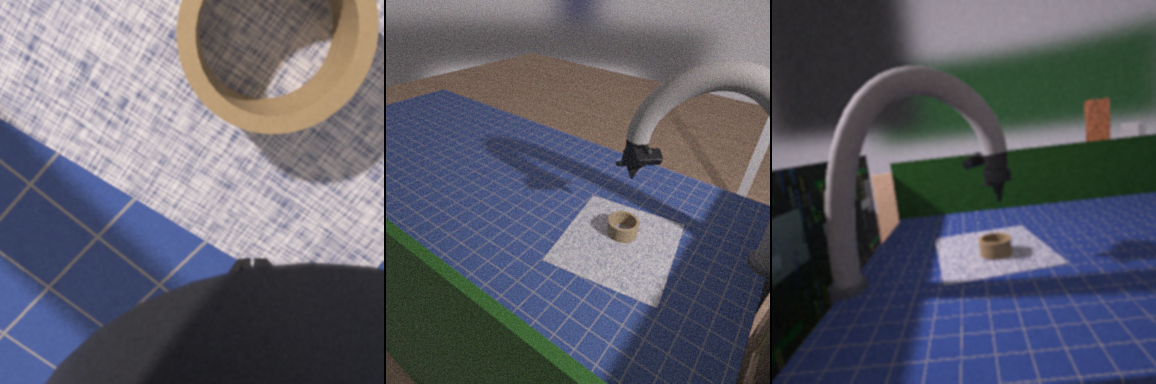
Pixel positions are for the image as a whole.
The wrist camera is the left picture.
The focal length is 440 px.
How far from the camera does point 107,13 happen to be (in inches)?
9.51

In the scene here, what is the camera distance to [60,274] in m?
0.312

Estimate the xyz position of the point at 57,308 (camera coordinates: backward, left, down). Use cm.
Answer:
(-32.4, 9.5, 8.3)

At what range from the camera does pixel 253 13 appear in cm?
23.7

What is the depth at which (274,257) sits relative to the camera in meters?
0.297

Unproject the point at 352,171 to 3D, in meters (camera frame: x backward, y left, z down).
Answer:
(-0.270, -0.102, -0.013)

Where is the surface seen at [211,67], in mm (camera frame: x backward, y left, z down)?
(-250, -11, -73)

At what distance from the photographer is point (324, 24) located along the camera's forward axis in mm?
237

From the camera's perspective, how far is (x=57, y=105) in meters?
0.264

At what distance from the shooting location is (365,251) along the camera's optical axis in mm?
292

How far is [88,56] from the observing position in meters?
0.251

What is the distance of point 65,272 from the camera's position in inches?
12.27
